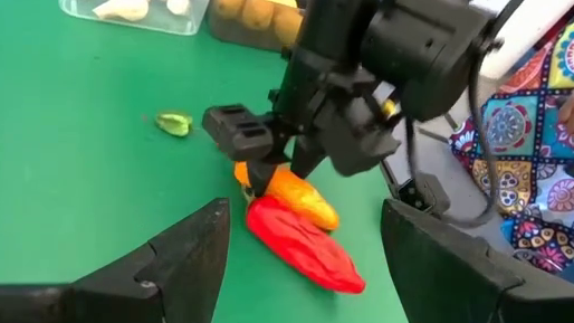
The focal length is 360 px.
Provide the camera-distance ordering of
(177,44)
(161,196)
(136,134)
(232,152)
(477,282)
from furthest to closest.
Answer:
(177,44) > (136,134) > (161,196) > (232,152) > (477,282)

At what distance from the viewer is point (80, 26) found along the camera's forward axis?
434mm

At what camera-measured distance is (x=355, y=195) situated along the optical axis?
43.2 cm

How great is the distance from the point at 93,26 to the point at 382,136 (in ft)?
1.285

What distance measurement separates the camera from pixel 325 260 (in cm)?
32.8

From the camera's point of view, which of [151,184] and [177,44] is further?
[177,44]

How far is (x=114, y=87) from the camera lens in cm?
39.3

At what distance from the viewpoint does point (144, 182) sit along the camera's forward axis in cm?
33.5

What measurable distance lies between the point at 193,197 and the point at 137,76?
174mm

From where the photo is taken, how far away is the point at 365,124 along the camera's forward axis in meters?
0.268

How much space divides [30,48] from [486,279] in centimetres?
47.0

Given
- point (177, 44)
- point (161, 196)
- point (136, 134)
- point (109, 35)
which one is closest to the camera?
point (161, 196)

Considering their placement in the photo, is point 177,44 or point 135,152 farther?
point 177,44

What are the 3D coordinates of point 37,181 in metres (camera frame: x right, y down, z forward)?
(-0.211, 0.017, 0.296)

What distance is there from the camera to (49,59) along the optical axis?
38.2cm

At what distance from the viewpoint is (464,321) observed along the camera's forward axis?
0.232 feet

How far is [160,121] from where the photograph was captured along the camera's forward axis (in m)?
0.380

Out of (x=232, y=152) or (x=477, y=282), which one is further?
(x=232, y=152)

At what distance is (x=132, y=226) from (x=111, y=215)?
20 mm

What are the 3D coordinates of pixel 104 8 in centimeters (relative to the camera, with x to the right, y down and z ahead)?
(-23.5, -19.6, 44.8)

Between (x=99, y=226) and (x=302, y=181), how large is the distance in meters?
0.188

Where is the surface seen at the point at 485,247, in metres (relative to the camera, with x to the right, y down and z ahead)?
(0.041, 0.018, 0.075)

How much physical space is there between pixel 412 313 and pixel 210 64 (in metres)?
0.449
